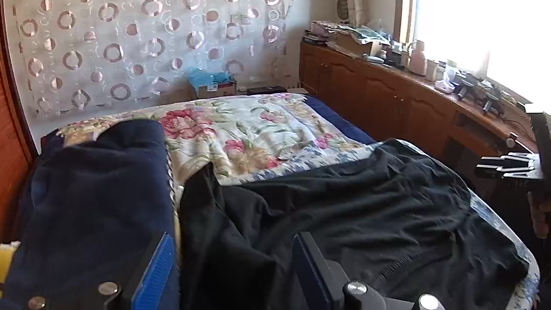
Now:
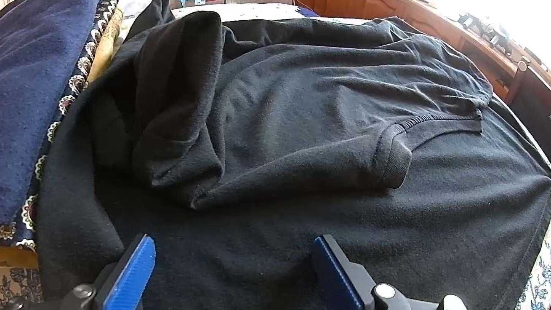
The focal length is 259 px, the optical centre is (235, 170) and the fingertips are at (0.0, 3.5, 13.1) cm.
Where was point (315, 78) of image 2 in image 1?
[326, 241]
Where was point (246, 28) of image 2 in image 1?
[275, 194]
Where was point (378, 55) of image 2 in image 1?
[374, 204]
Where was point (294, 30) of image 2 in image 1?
[312, 195]
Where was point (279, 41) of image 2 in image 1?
[300, 206]
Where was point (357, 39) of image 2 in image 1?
[360, 187]
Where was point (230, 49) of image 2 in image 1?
[265, 220]
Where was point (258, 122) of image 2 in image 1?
[288, 290]
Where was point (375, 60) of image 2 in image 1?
[372, 208]
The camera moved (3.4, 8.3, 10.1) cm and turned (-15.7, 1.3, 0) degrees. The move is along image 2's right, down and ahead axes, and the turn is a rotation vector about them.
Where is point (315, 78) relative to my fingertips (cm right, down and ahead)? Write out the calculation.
Same point in image 1: (326, 241)
Lens distortion: too large to triangulate
Depth by eye ≈ 20.3 cm
Right of the camera ≈ 6.8 cm
Down from the camera ≈ -7.9 cm
From the fingertips = (right, down, depth) − fingertips = (6.8, -7.9, 20.3) − (0.0, 3.5, 13.1) = (6.8, -11.4, 7.2) cm
If I closed now, would that point be between the fingertips? no
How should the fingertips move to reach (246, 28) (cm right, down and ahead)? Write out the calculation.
Same point in image 1: (275, 194)
Lens distortion: too large to triangulate
Depth by eye ≈ 23.3 cm
Right of the camera ≈ 1.1 cm
Down from the camera ≈ -14.4 cm
From the fingertips = (right, down, depth) − fingertips = (1.1, -14.4, 23.3) − (0.0, 3.5, 13.1) = (1.1, -17.9, 10.2) cm
If I closed now, would that point be between the fingertips? no
